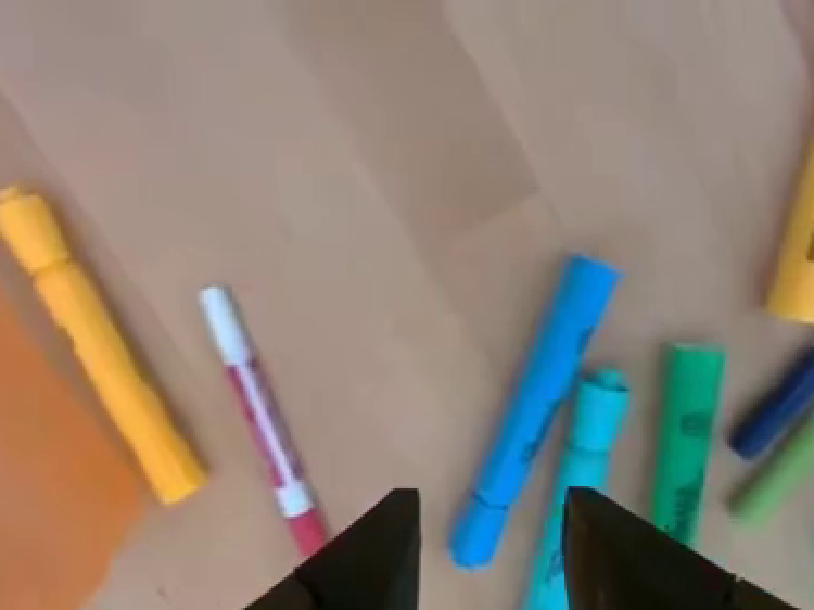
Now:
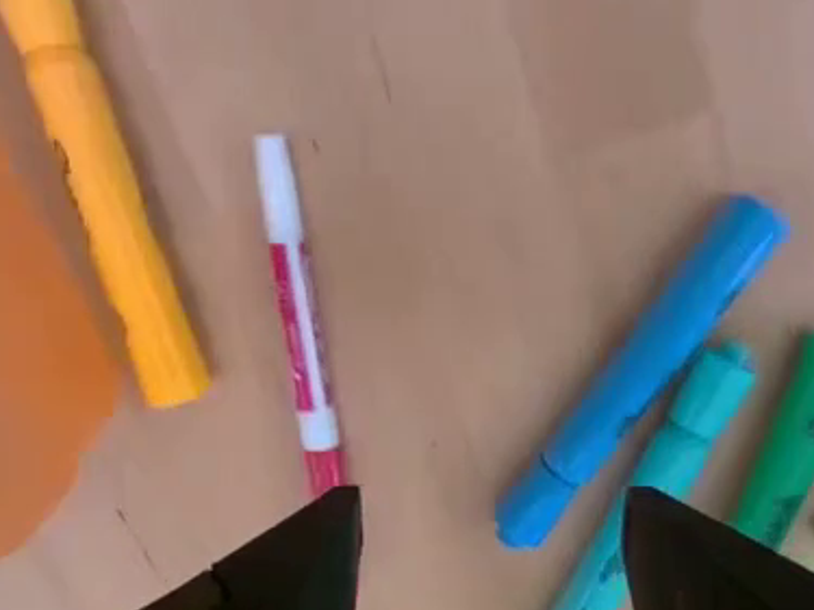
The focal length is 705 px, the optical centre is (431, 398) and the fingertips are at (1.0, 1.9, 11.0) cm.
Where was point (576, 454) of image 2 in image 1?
[494, 483]
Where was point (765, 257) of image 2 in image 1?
[607, 297]
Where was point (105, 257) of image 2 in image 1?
[110, 401]
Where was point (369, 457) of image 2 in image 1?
[337, 513]
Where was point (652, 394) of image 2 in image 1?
[543, 423]
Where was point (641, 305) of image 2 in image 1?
[523, 353]
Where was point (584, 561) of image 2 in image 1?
[531, 569]
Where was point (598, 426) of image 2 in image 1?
[508, 456]
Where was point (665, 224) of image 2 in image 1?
[525, 287]
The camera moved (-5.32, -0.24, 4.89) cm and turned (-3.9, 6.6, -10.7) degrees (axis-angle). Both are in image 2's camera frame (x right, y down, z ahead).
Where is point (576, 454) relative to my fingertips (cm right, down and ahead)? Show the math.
In image 1: (494, 483)
Lens distortion: small
Without the rotation = (494, 483) rotated by (3.9, -6.6, 10.7) degrees = (401, 437)
Disparity in x = 401 - 576 = -175 px
Pixels from centre = 401 - 431 = -30 px
Depth = (focal length · move right - pixels from centre · move ahead) / disparity = (705 · (-5.32) - (-30) · 4.89) / (-175) = (-3750.6 - (-146.7)) / (-175) = -3603.9 / (-175) = 20.6 cm
Right of the camera = (x - centre x) · depth / focal length = (576 - 431) · 20.6 / 705 = 4.2 cm
Down from the camera = (y - centre y) · depth / focal length = (454 - 398) · 20.6 / 705 = 1.6 cm
From the fingertips = (right, down, depth) - fingertips = (4.2, 1.6, 20.6) - (1.0, 1.9, 11.0) = (3.2, -0.3, 9.6) cm
Between the fingers? no
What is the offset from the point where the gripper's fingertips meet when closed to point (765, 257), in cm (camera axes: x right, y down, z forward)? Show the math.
In image 1: (607, 297)
Lens distortion: small
Without the rotation = (607, 297) rotated by (3.9, -6.6, 10.7) degrees = (544, 277)
Disparity in x = 544 - 765 = -221 px
Pixels from centre = 544 - 431 = 113 px
Depth = (focal length · move right - pixels from centre · move ahead) / disparity = (705 · (-5.32) - 113 · 4.89) / (-221) = (-3750.6 - 552.57) / (-221) = -4303.17 / (-221) = 19.5 cm
Right of the camera = (x - centre x) · depth / focal length = (765 - 431) · 19.5 / 705 = 9.2 cm
Down from the camera = (y - centre y) · depth / focal length = (257 - 398) · 19.5 / 705 = -3.9 cm
From the fingertips = (right, down, depth) - fingertips = (9.2, -3.9, 19.5) - (1.0, 1.9, 11.0) = (8.2, -5.8, 8.5) cm
Between the fingers? no
